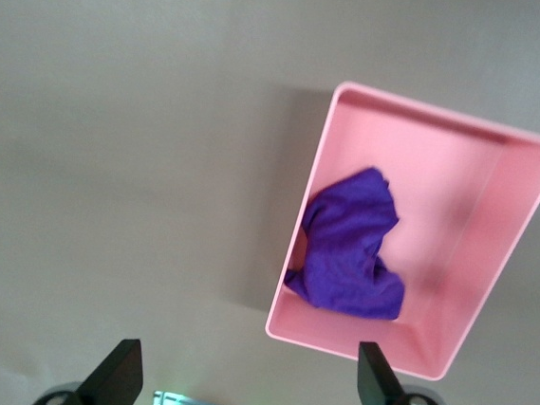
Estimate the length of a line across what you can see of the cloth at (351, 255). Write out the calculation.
Actual size ≈ 21.1 cm
Endpoints: (338, 312), (372, 167)
Apparent size = √((372 − 338)² + (312 − 167)²) = 149 px
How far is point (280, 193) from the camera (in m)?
0.515
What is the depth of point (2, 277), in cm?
60.9
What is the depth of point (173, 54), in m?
0.463
